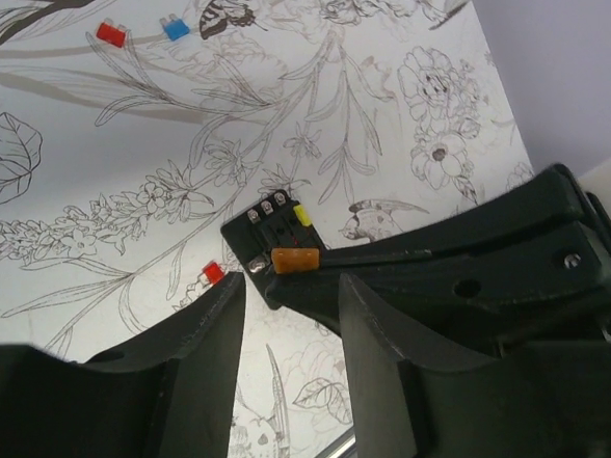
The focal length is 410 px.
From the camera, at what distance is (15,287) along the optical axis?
0.263 metres

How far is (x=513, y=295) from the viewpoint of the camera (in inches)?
5.57

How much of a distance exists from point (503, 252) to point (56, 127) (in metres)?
0.298

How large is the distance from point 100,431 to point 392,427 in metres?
0.046

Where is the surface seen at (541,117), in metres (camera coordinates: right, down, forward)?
(0.325, -0.153, 0.564)

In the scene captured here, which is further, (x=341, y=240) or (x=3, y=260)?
(x=341, y=240)

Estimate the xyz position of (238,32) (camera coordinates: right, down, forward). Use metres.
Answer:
(-0.061, -0.179, 0.369)

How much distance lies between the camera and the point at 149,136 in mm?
318

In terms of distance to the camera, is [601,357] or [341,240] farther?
[341,240]

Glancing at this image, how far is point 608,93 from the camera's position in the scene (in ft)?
1.677

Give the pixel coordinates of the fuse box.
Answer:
(269, 229)

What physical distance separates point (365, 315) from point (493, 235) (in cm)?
8.3

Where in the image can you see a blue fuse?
(176, 28)

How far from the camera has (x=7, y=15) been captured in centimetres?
27.9

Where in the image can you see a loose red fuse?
[213,273]

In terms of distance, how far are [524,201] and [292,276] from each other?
3.76 inches

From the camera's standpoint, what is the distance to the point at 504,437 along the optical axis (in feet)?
0.129

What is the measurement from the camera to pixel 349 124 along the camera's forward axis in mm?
420

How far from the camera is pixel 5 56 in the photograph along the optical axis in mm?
275

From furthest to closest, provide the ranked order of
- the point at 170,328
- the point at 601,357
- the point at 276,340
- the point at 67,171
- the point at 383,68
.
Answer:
the point at 383,68 → the point at 276,340 → the point at 67,171 → the point at 170,328 → the point at 601,357
